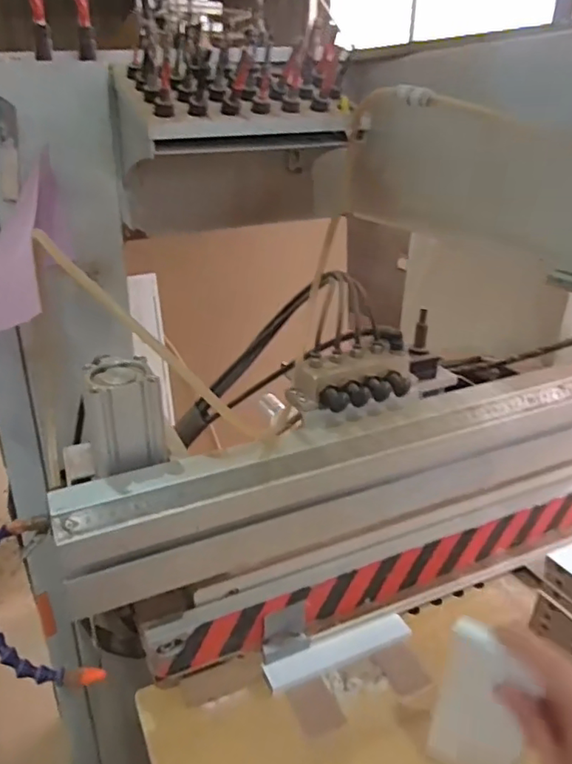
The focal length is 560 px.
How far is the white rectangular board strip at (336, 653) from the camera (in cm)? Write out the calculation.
Edge pixels: (265, 678), (405, 622)
Physical span ≈ 15.9 cm
Span in pixels = √((405 - 265)² + (678 - 622)²) = 151 px
Distance from the camera = focal length · physical span / span in pixels = 560 · 15.9 / 151 = 59.0 cm
